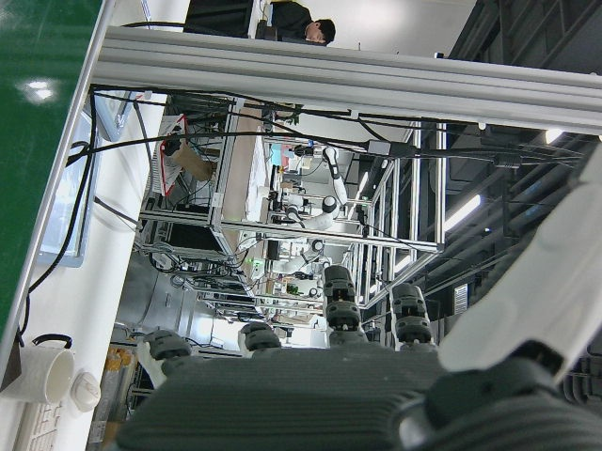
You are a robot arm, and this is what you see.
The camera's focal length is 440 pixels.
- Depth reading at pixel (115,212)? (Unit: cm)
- 98.2 cm
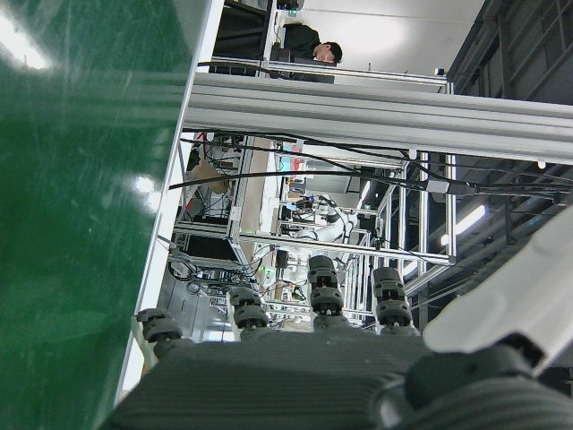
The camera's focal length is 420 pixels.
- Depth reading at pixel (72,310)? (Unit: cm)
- 19.1 cm
